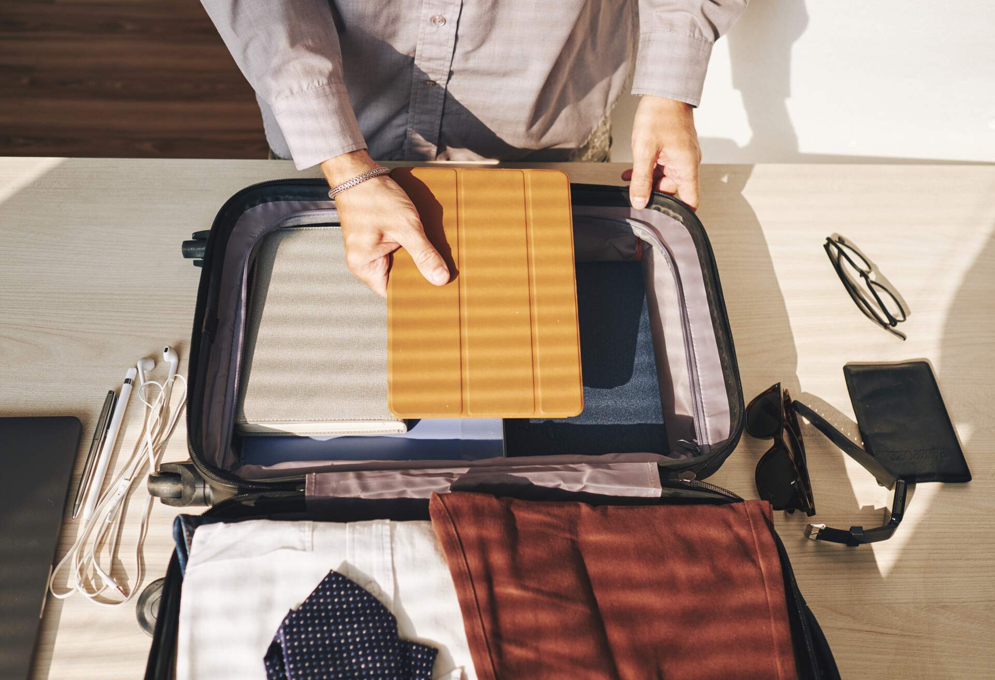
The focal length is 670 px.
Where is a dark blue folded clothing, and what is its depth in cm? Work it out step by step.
Pixel: (606, 373)
Edges: (586, 453), (634, 262)
Span in pixels = √((634 − 586)² + (453 − 262)²) = 197 px
Physical span ≈ 22.0 cm
Depth = focal length × physical span ÷ span in pixels = 670 × 22.0 ÷ 197 = 74.8 cm
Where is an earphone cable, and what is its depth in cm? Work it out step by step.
Pixel: (116, 506)
Edges: (85, 595), (176, 374)
Span in pixels = √((176 − 85)² + (595 − 374)²) = 239 px
Physical span ≈ 24.5 cm
Depth = focal length × physical span ÷ span in pixels = 670 × 24.5 ÷ 239 = 68.7 cm
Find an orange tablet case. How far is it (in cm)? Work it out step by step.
Pixel: (486, 299)
Edges: (479, 416), (495, 169)
Span in pixels = √((495 − 479)² + (416 − 169)²) = 248 px
Physical span ≈ 23.6 cm
Depth = focal length × physical span ÷ span in pixels = 670 × 23.6 ÷ 248 = 63.8 cm
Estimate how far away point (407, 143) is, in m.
0.878
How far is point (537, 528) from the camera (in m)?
0.592
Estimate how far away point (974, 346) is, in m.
0.847
